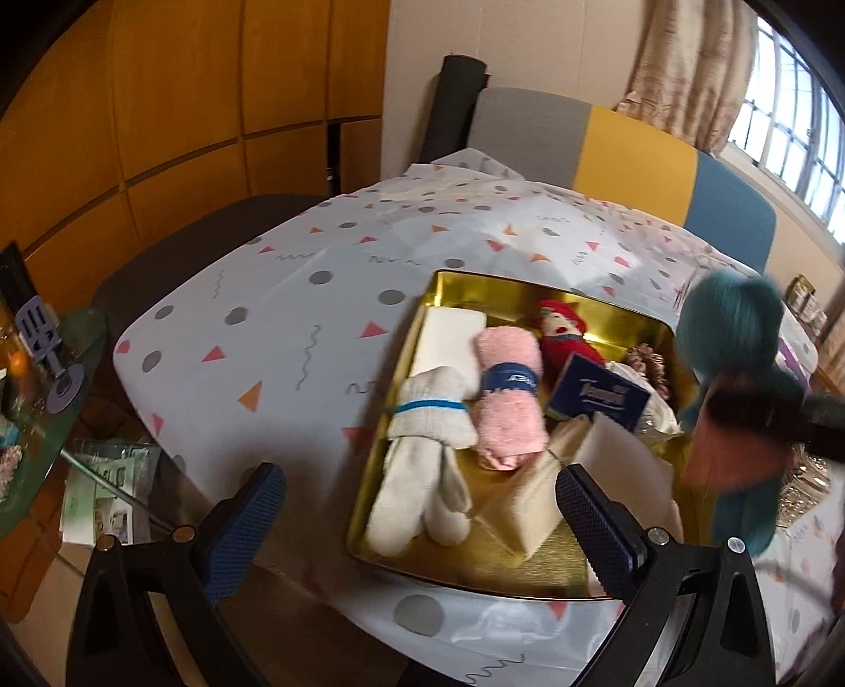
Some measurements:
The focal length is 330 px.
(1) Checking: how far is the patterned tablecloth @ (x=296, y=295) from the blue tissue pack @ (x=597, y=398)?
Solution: 33.6 centimeters
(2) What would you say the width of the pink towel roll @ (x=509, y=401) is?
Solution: 4.3 centimeters
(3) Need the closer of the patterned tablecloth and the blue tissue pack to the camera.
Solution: the blue tissue pack
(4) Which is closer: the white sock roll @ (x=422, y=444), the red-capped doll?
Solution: the white sock roll
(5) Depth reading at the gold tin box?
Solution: 16.5 centimeters
